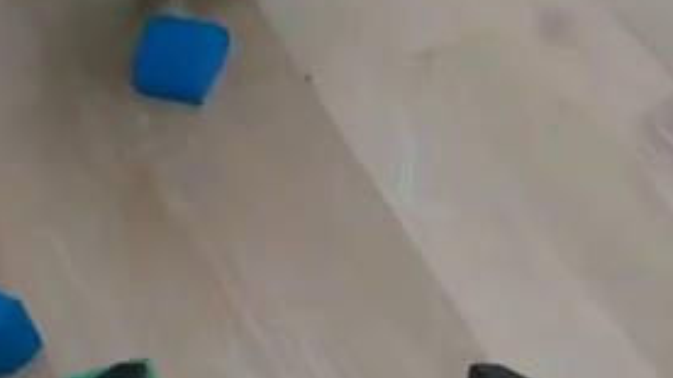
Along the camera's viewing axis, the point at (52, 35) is 350 millimetres out.
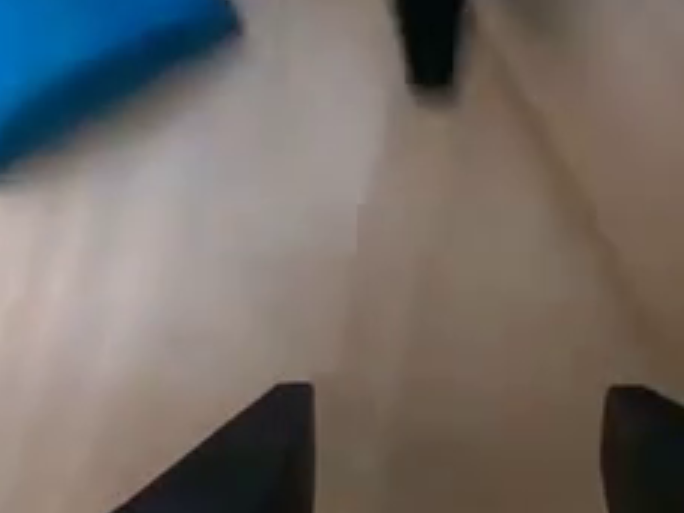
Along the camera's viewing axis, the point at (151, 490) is 79 millimetres out.
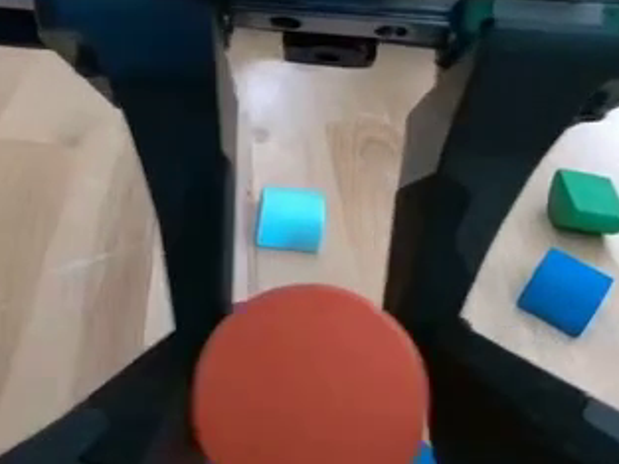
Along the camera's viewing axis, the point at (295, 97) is 421 millimetres out.
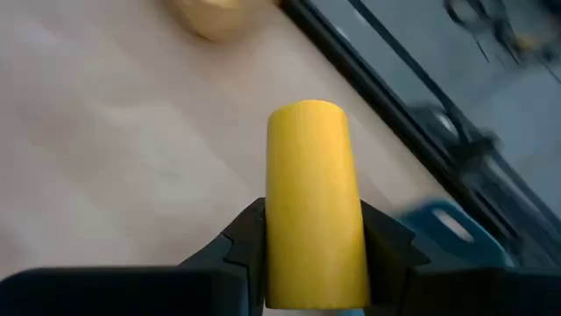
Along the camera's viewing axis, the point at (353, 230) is 78 millimetres out.
